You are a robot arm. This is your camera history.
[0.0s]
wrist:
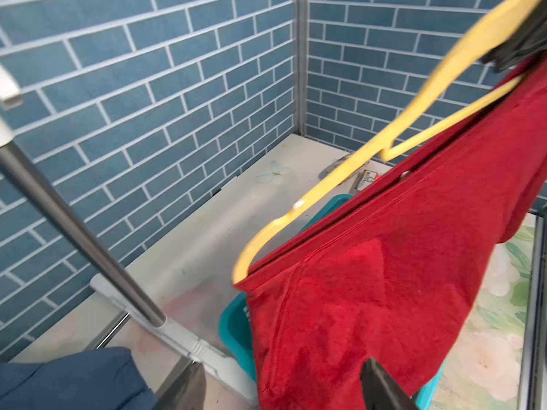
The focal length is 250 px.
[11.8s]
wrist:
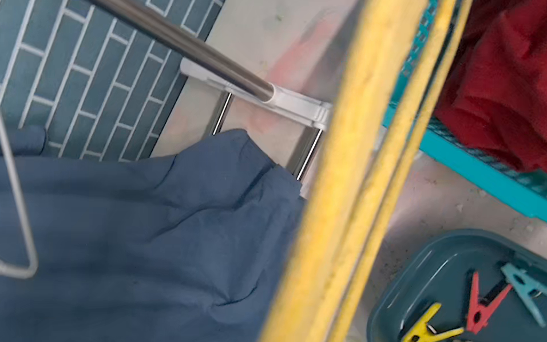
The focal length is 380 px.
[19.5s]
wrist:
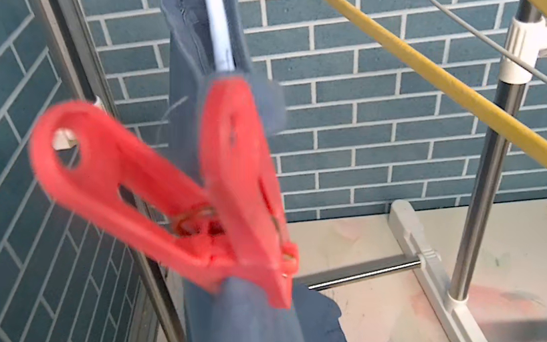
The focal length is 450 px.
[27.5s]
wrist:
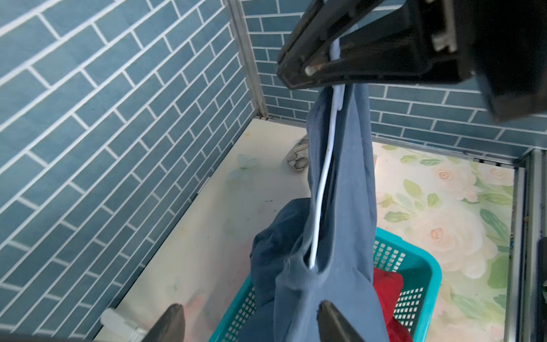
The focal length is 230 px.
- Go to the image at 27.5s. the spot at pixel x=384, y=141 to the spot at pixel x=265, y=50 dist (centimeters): 43.1
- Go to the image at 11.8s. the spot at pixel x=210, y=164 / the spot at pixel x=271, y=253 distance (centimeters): 16.0
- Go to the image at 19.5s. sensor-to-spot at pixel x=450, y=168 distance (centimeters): 74.4
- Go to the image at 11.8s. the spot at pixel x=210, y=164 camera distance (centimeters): 58.8
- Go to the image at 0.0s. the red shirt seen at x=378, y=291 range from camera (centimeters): 28.0
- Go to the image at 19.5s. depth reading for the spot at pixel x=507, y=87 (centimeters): 39.8
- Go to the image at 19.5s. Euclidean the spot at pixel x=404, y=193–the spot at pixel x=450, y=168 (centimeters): 8.3
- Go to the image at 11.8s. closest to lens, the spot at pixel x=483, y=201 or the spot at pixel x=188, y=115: spot at pixel x=483, y=201
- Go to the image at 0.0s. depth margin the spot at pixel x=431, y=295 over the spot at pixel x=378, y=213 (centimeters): 7.7
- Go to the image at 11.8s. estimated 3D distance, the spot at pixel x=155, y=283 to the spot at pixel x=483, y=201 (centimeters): 36.8
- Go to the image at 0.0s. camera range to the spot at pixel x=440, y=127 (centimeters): 17.4
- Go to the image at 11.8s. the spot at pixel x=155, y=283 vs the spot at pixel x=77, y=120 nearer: spot at pixel x=155, y=283
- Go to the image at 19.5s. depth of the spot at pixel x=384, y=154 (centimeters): 71.7
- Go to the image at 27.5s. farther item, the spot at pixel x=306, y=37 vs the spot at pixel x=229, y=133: spot at pixel x=229, y=133
